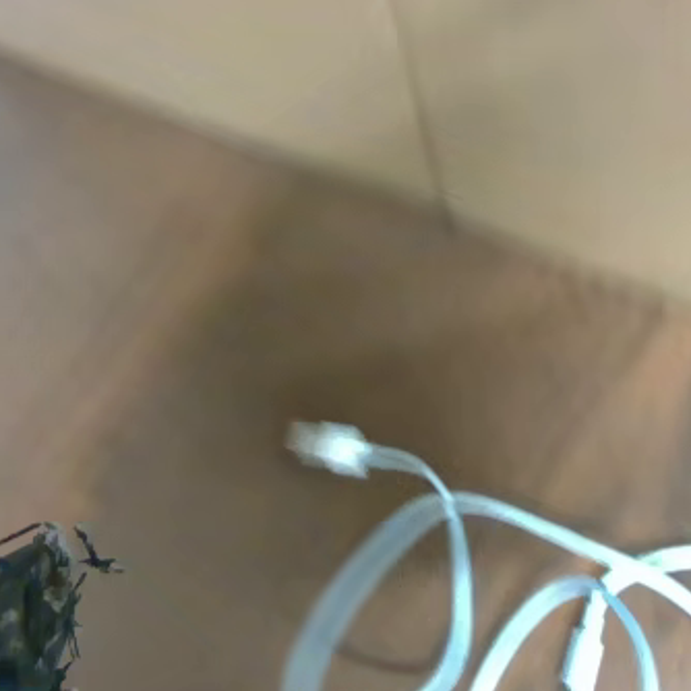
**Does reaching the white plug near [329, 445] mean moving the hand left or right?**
Looks like left.

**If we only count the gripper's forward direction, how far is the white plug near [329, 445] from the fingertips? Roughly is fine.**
The white plug near [329, 445]: 16 cm.

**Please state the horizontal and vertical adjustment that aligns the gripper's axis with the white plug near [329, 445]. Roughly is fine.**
It's 3 cm left and 7 cm down in the gripper's frame.

